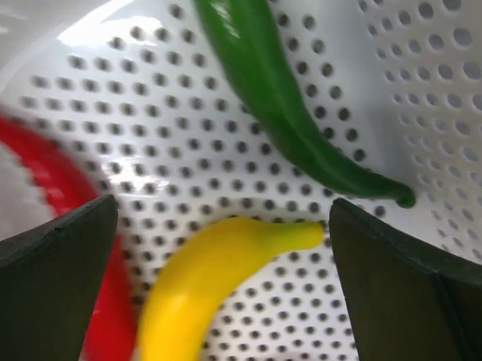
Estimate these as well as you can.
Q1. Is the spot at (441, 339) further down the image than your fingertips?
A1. Yes.

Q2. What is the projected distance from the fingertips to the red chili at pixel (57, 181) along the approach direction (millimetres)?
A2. 22 millimetres from the fingertips.

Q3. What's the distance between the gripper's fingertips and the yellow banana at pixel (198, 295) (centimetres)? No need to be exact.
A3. The yellow banana at pixel (198, 295) is 6 centimetres away.

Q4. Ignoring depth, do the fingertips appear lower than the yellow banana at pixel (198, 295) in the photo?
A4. No.

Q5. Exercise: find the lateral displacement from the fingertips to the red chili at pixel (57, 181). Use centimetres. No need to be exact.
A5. Best guess: 8 centimetres to the left.

